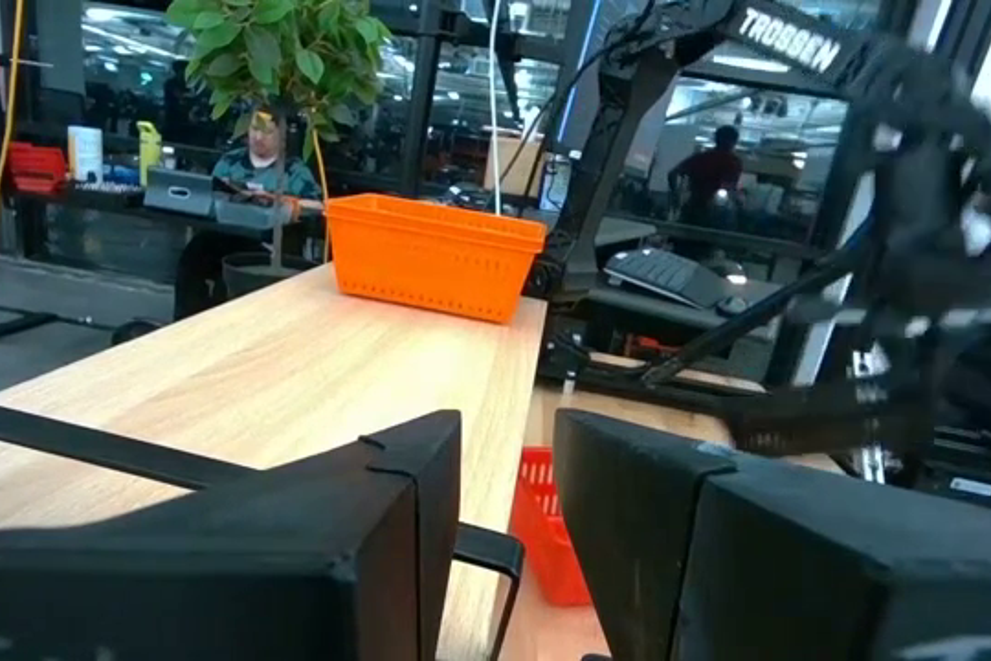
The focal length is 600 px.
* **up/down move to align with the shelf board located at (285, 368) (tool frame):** down: 0.058 m
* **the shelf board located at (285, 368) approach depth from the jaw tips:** 0.170 m
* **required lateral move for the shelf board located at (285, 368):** left
